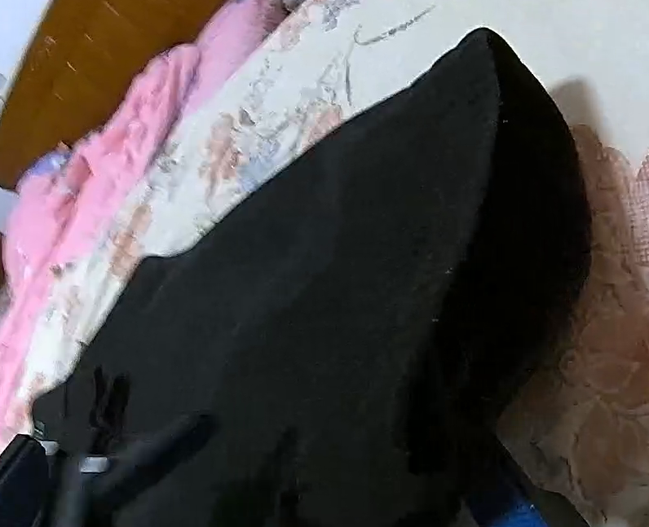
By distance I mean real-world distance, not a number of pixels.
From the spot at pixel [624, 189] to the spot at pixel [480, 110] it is 2.4 in.
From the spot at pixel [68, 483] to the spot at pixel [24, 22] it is 88.2 in.
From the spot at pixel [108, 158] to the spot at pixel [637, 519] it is 65.5 in.
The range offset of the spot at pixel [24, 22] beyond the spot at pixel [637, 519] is 62.3 in.
